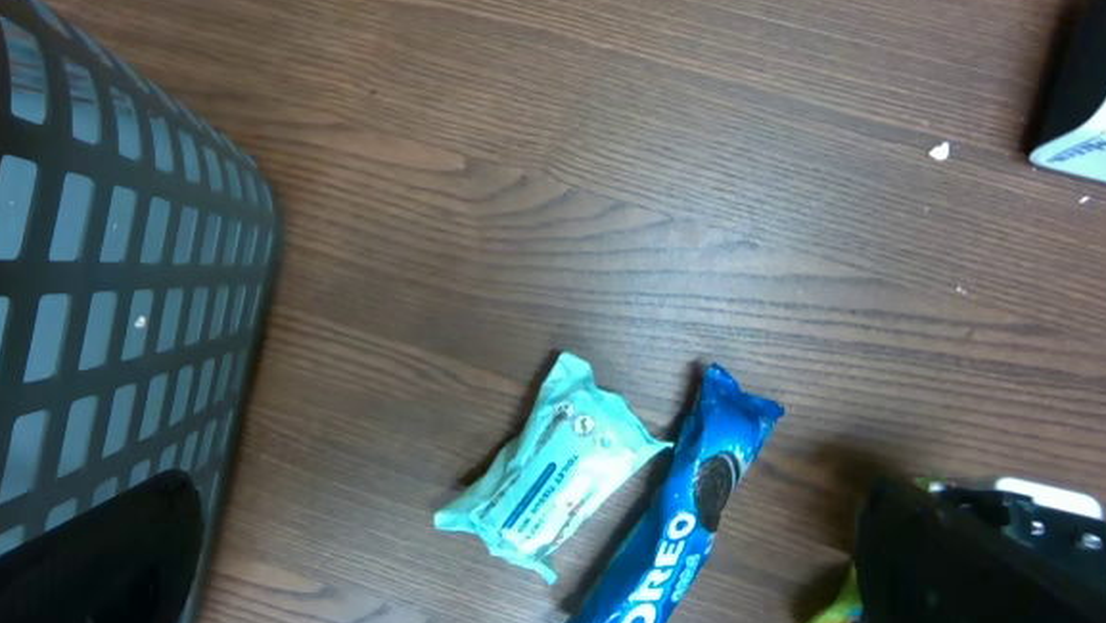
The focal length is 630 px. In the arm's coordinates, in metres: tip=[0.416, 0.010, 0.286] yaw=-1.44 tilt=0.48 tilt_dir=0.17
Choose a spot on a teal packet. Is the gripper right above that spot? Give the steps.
Teal packet: pixel (583, 445)
Spot straight below the gripper: (529, 351)
Error right in the picture ≈ 0.032 m
Error up in the picture ≈ -0.051 m
Picture right, in the arm's axes = (cos(yaw), sin(yaw)) = (cos(-1.44), sin(-1.44)) = (0.130, -0.991)
Picture up, in the arm's axes = (-sin(yaw), cos(yaw)) = (0.991, 0.130)
Move = error right * picture right + error up * picture up = 0.032 * (0.130, -0.991) + (-0.051) * (0.991, 0.130) = (-0.046, -0.038) m
New position = tip + move = (0.416, 0.010) + (-0.046, -0.038) = (0.370, -0.028) m
Length of the move = sqrt((-0.046)^2 + (-0.038)^2) = 0.060 m
Lined up (within 0.02 m)? 0.060 >= 0.02, so no
